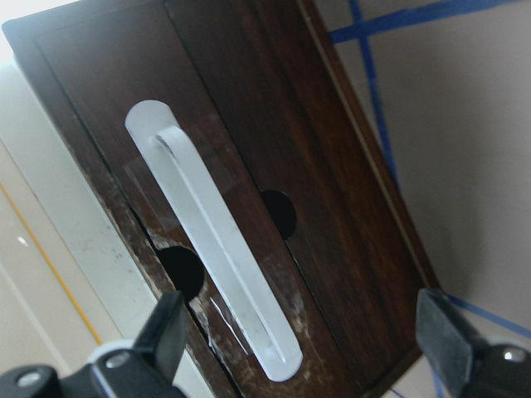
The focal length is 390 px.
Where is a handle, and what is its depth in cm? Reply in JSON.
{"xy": [172, 157], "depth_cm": 21.4}
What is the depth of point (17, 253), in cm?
21.3
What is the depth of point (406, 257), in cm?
33.2
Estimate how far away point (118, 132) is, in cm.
23.1
